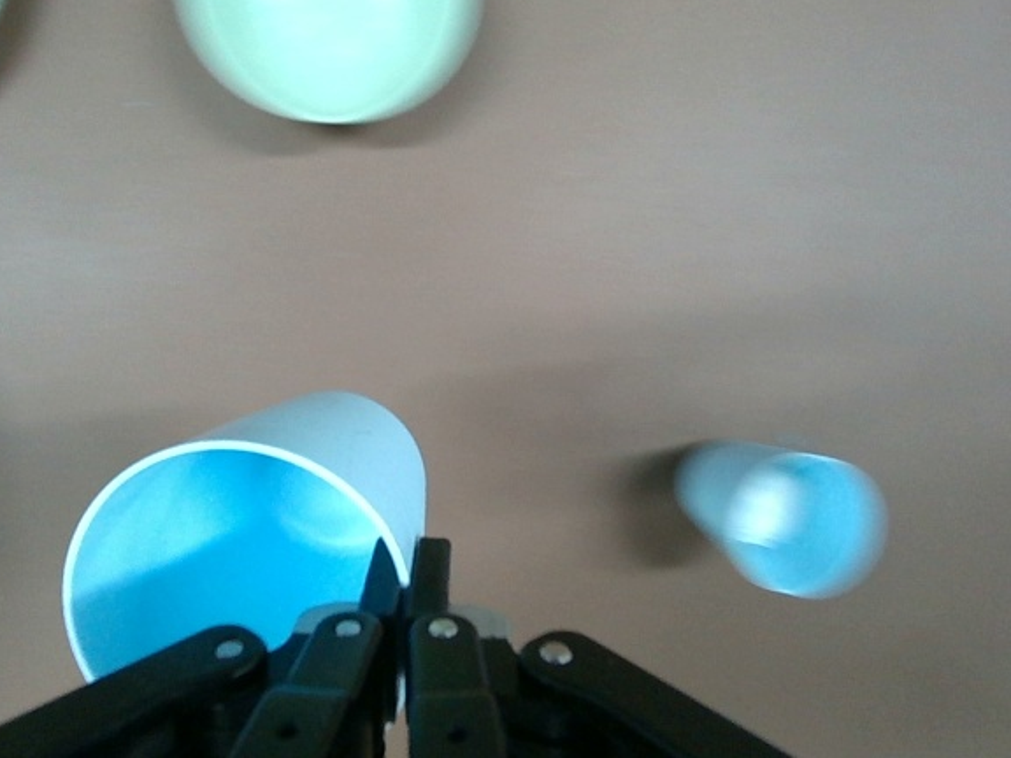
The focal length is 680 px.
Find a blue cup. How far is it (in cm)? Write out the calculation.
Location: (797, 520)
Edges: (765, 589), (790, 451)
Size in pixels = √((790 - 765)² + (589 - 451)²) = 140 px
Actual size ≈ 7.4 cm
Distance from the camera = focal length · actual size / size in pixels = 680 · 7.4 / 140 = 35.9 cm
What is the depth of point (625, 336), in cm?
42.2
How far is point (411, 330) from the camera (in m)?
0.405
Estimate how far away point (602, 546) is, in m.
0.432
